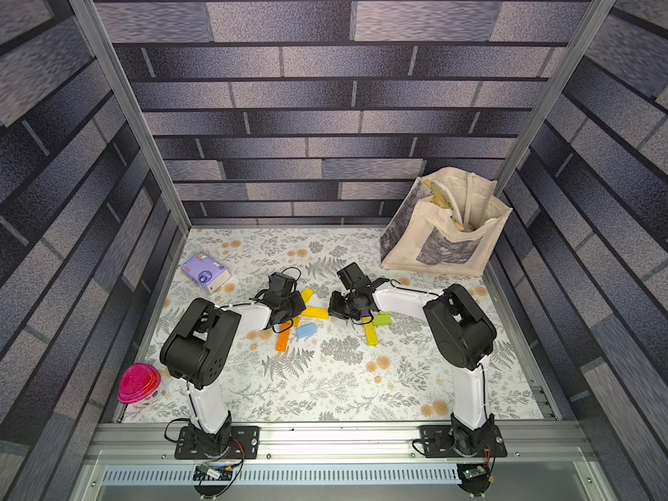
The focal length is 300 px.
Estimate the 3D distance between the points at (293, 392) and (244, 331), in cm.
23.5
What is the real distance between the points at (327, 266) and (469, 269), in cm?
50.8
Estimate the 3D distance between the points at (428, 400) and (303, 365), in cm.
35.3
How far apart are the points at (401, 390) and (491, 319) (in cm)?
39.5
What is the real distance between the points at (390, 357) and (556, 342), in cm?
46.1
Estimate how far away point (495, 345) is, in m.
0.920
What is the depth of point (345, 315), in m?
0.891
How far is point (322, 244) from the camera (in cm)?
118.2
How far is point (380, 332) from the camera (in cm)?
94.5
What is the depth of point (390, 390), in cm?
83.7
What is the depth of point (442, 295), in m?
0.581
